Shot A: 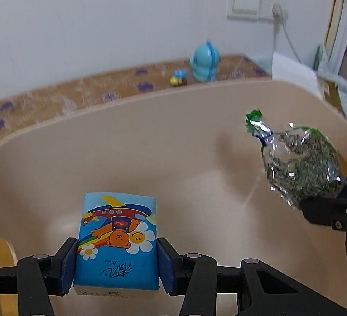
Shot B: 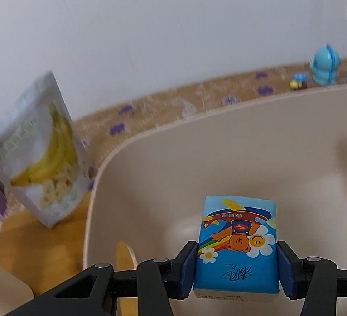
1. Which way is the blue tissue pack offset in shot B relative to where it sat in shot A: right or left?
right
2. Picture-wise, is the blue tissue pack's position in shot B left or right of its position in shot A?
right
